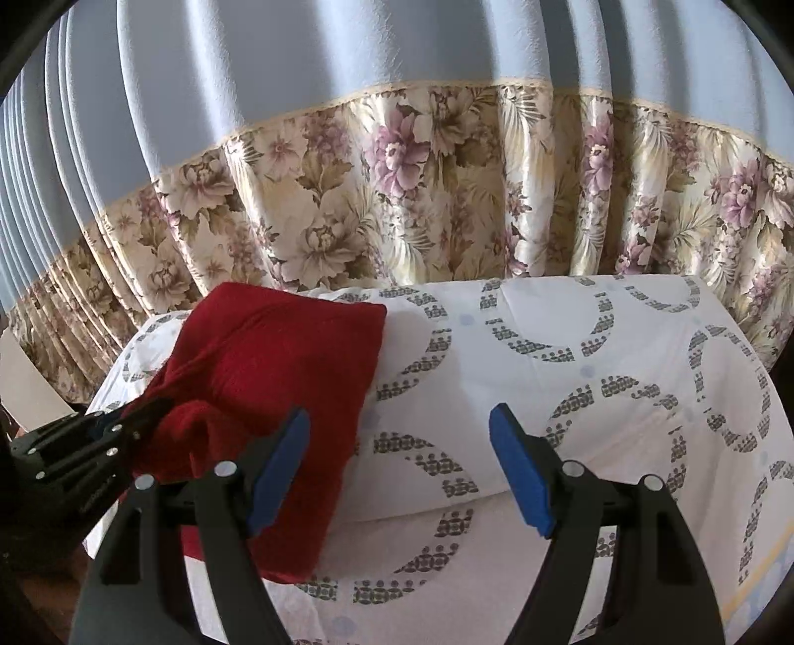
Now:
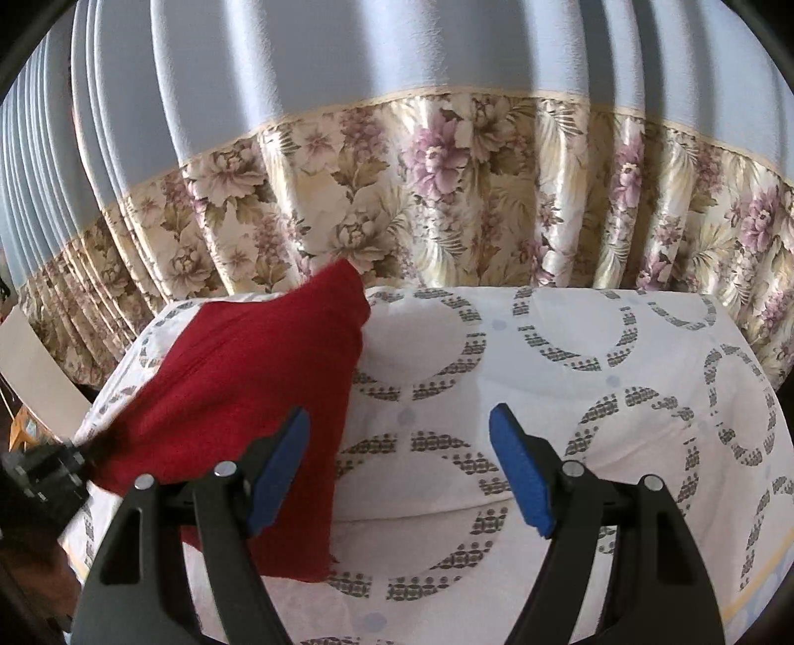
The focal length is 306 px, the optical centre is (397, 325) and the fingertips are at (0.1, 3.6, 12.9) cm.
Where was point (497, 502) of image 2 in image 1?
[463, 504]
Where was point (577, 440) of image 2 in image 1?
[549, 436]
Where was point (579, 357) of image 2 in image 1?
[551, 348]
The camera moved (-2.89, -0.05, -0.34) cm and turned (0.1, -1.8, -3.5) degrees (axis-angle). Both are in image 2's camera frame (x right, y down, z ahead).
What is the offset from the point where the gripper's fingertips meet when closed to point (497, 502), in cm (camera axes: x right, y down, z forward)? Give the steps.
Same point in image 1: (463, 504)
Lens distortion: too large to triangulate
Depth ≈ 18.7 cm
Right of the camera ≈ 7.2 cm
Down from the camera ≈ 12.9 cm
From the fingertips = (right, down, depth) - fingertips = (7.2, 12.9, 18.7) - (0.1, 3.6, 12.9) = (7.1, 9.3, 5.8) cm
Would closing now pinch that exact spot? no
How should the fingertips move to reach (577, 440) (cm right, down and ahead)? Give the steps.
Same point in image 1: (549, 436)
Lens distortion: too large to triangulate
Depth ≈ 21.0 cm
Right of the camera ≈ 15.0 cm
Down from the camera ≈ 9.6 cm
From the fingertips = (right, down, depth) - fingertips = (15.0, 9.6, 21.0) - (0.1, 3.6, 12.9) = (14.9, 6.0, 8.1) cm
Would closing now pinch that exact spot? no
